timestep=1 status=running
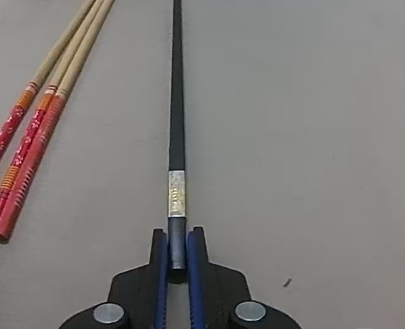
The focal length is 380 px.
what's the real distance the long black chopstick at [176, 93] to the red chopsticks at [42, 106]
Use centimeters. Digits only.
6.9
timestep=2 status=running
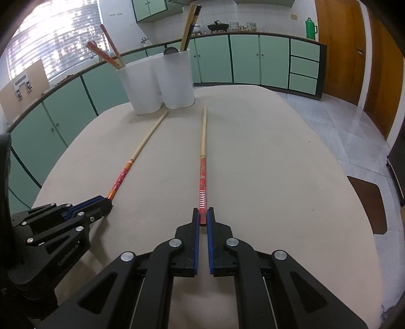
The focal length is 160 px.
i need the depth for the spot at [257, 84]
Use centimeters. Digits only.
170.4
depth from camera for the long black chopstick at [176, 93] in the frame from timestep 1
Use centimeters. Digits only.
17.2
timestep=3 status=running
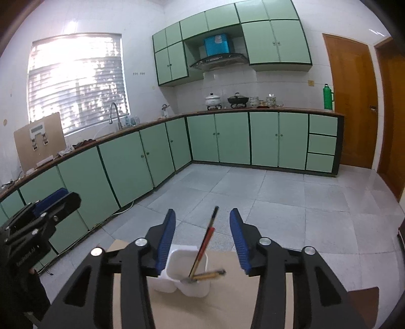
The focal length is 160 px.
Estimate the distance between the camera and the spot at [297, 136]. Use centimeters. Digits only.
153.4
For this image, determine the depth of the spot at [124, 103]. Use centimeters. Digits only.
184.0
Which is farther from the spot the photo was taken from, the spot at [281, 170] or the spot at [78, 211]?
spot at [281, 170]
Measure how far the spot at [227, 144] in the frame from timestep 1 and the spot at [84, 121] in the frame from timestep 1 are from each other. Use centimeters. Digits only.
6.9
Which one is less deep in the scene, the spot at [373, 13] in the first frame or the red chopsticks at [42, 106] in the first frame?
red chopsticks at [42, 106] in the first frame
